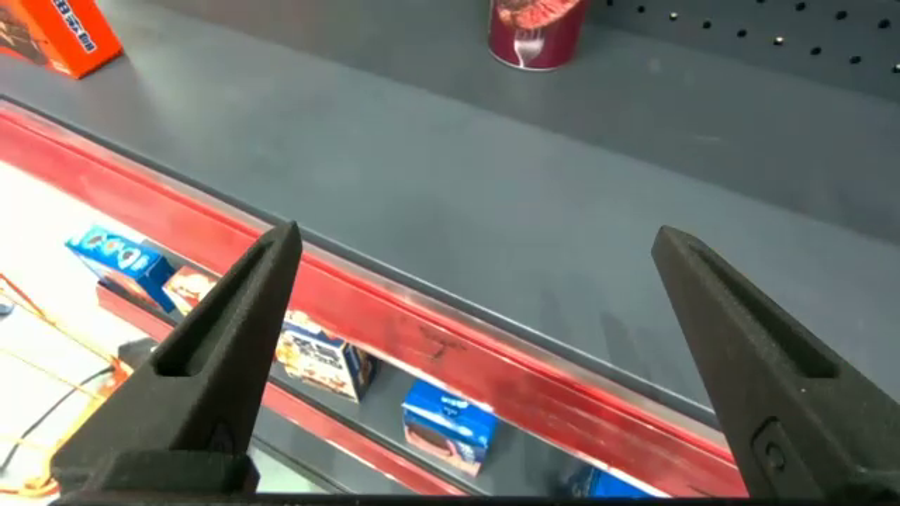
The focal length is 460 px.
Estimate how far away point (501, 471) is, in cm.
56.3
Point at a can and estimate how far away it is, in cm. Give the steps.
Position in the image: (536, 26)
Edge pixels: (490, 35), (578, 35)
Size in pixels = 578 - 490 = 88 px
Real size: about 5.7 cm
Distance = focal length * real size / size in pixels = 460 * 5.7 / 88 = 29.8 cm
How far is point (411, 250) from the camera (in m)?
0.207
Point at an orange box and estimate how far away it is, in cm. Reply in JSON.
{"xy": [58, 34], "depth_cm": 26.1}
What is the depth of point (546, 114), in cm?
26.7
